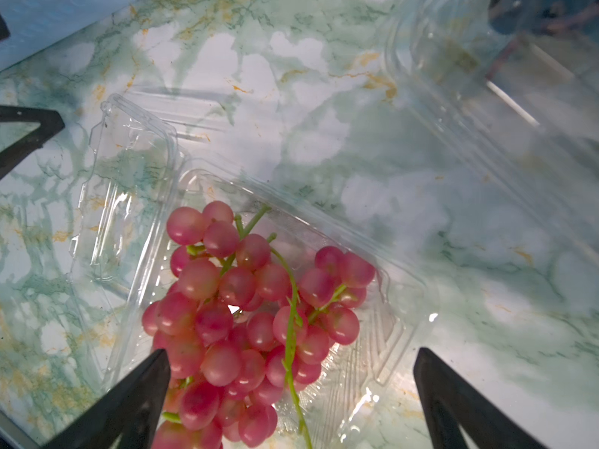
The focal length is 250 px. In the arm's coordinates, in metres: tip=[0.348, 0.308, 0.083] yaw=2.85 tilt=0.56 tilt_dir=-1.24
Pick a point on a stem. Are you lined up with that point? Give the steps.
Stem: at (294, 289)
Where the gripper would land: (308, 326)
Error right in the image ≈ -0.007 m
Error up in the image ≈ 0.017 m
Image right, in the arm's axes = (cos(yaw), sin(yaw)) = (cos(2.85), sin(2.85)) = (-0.958, 0.287)
Image up, in the arm's axes = (-sin(yaw), cos(yaw)) = (-0.287, -0.958)
Move = error right × image right + error up × image up = -0.007 × (-0.958, 0.287) + 0.017 × (-0.287, -0.958) = (0.002, -0.018) m
New position = tip + move = (0.348, 0.308) + (0.002, -0.018) = (0.350, 0.290) m
Length of the move = √(0.002² + (-0.018)²) = 0.018 m
Lined up (within 0.02 m)? 0.018 < 0.02, so yes
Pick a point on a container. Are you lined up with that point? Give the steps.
Container: at (509, 73)
Where the gripper would land: (308, 326)
Error right in the image ≈ 0.092 m
Error up in the image ≈ 0.118 m
Image right, in the arm's axes = (cos(yaw), sin(yaw)) = (cos(2.85), sin(2.85)) = (-0.958, 0.287)
Image up, in the arm's axes = (-sin(yaw), cos(yaw)) = (-0.287, -0.958)
Move = error right × image right + error up × image up = 0.092 × (-0.958, 0.287) + 0.118 × (-0.287, -0.958) = (-0.122, -0.087) m
New position = tip + move = (0.348, 0.308) + (-0.122, -0.087) = (0.226, 0.221) m
Length of the move = √((-0.122)² + (-0.087)²) = 0.150 m
Lined up (within 0.02 m)? 0.150 ≥ 0.02, so no
